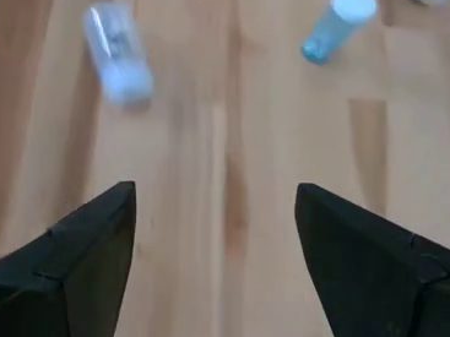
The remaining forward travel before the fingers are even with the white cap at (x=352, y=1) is 0.173 metres.
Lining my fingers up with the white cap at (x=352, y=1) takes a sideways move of 0.096 metres right.
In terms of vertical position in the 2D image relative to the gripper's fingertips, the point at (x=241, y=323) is further down.
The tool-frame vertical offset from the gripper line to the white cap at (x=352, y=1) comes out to 0.048 metres up.
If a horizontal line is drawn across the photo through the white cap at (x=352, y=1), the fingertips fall below it.
